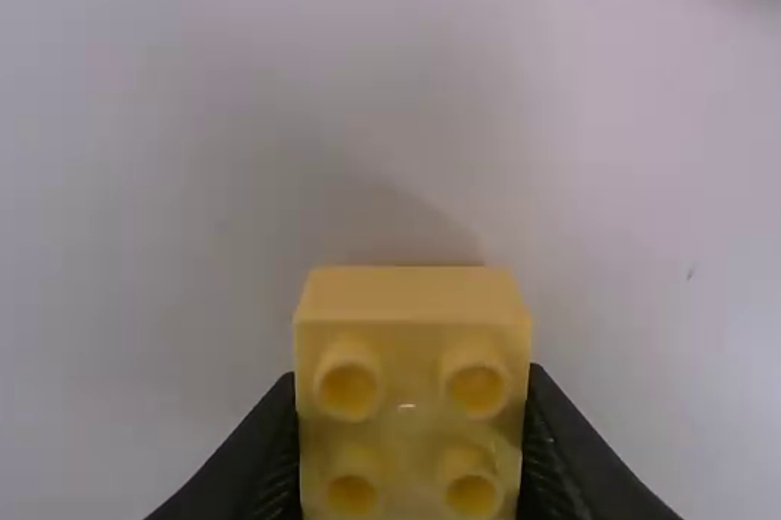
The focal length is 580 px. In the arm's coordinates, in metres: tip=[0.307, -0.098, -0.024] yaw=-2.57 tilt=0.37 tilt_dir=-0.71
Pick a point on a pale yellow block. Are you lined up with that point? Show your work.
Pale yellow block: at (410, 327)
Going straight down, the gripper lands at: (410, 401)
Offset right in the picture ≈ 0.002 m
Offset up in the picture ≈ 0.018 m
Picture right, in the arm's axes = (cos(yaw), sin(yaw)) = (cos(-2.57), sin(-2.57)) = (-0.841, -0.541)
Picture up, in the arm's axes = (-sin(yaw), cos(yaw)) = (0.541, -0.841)
Move = offset right * picture right + offset up * picture up = 0.002 * (-0.841, -0.541) + 0.018 * (0.541, -0.841) = (0.008, -0.016) m
Target = tip + move = (0.307, -0.098) + (0.008, -0.016) = (0.315, -0.114) m
Length of the move = sqrt(0.008^2 + (-0.016)^2) = 0.018 m
Lined up (within 0.02 m)? 0.018 < 0.02, so yes
